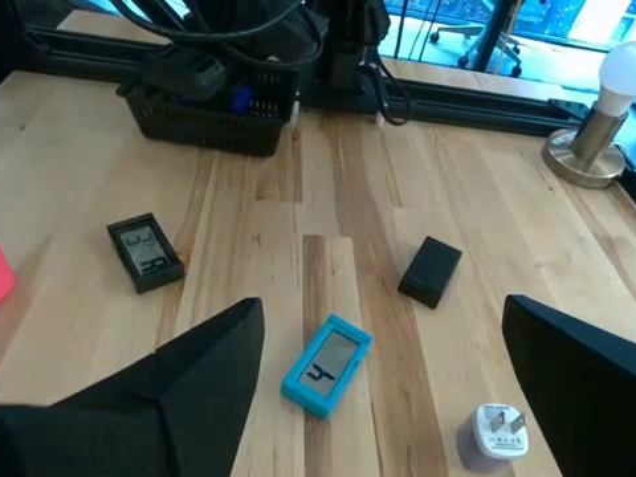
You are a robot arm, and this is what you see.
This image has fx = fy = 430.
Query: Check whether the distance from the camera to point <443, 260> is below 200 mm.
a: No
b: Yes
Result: a
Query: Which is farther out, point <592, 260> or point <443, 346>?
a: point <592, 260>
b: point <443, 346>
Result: a
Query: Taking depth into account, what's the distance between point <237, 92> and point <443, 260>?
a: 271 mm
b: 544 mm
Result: a
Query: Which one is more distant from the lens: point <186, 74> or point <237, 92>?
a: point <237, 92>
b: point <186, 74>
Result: a
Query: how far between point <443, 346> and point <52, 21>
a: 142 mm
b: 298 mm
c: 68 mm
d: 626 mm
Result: d
